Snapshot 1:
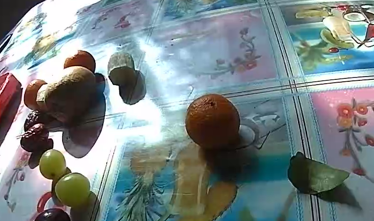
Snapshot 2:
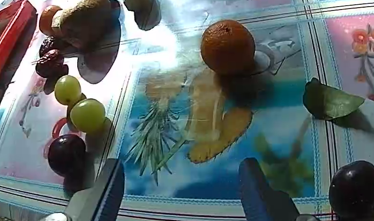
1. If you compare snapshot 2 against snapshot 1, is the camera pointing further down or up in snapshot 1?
up
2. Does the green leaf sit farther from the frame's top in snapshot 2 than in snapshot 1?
no
